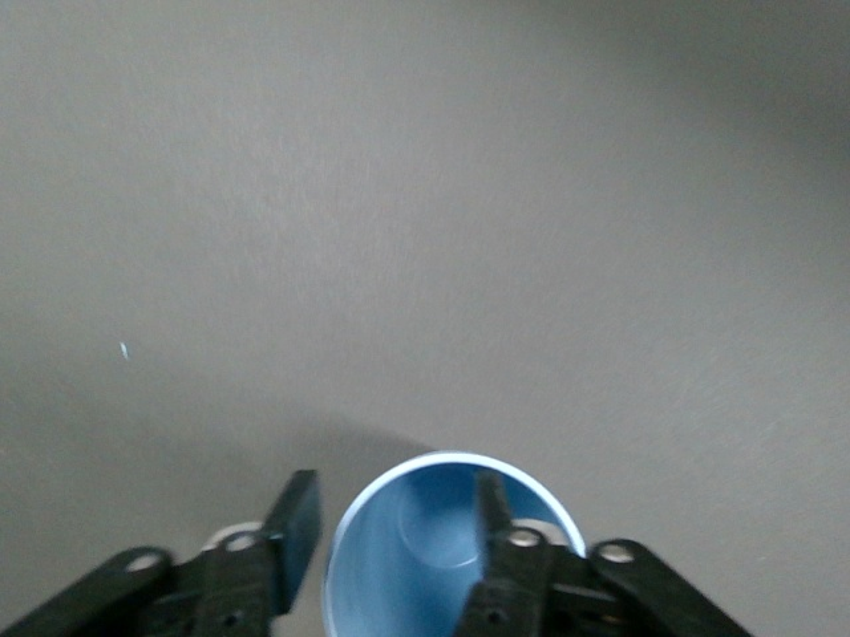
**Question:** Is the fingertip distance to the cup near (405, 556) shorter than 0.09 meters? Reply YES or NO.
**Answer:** YES

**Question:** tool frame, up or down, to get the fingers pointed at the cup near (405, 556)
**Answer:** down

